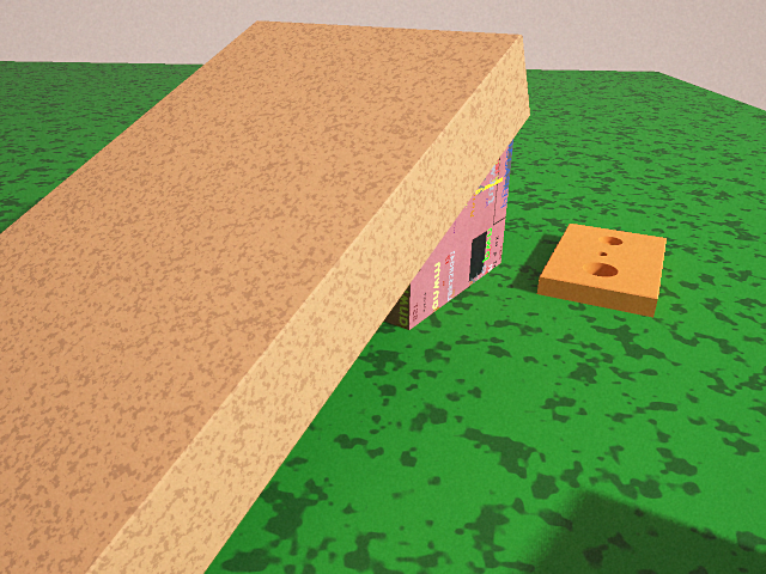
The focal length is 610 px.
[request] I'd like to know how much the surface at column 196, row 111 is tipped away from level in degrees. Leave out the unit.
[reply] 26
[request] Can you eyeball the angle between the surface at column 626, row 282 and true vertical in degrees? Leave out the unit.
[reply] 90
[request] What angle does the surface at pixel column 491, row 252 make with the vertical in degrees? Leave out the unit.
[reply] 0
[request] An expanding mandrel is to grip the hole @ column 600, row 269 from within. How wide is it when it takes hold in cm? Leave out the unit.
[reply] 1.6
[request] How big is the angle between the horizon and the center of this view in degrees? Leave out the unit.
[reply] 26
